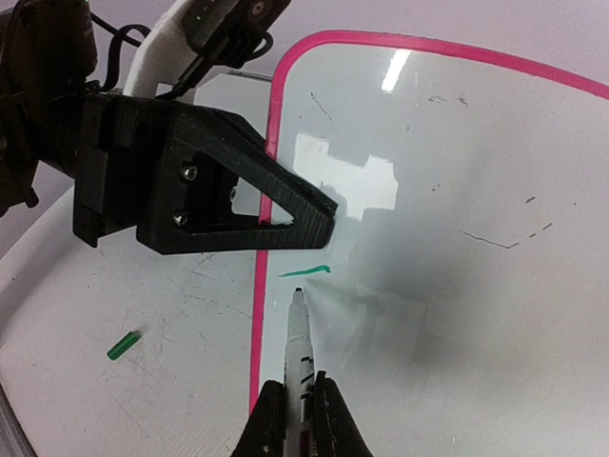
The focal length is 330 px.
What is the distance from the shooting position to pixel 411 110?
0.11m

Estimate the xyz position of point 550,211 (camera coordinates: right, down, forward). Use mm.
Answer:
(101, -7, 105)

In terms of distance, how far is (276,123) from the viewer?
0.13 meters

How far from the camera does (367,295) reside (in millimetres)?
138

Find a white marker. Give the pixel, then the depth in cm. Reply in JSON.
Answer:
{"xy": [297, 333], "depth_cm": 10.8}

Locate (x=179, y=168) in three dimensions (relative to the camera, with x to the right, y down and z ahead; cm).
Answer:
(-5.0, -2.6, 13.1)

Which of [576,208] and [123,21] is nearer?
[576,208]

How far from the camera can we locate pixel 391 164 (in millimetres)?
122

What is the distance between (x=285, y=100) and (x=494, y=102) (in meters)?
0.08

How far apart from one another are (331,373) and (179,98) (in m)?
0.16

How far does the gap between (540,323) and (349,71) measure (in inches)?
5.37

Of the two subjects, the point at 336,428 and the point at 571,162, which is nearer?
the point at 336,428

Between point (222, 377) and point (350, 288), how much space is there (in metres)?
0.21

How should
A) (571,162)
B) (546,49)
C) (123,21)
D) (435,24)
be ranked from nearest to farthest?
(571,162) < (546,49) < (435,24) < (123,21)

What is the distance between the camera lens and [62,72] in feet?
0.44

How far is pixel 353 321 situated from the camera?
0.470 ft

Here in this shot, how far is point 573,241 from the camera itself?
10.4 centimetres

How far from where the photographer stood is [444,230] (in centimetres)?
12.1
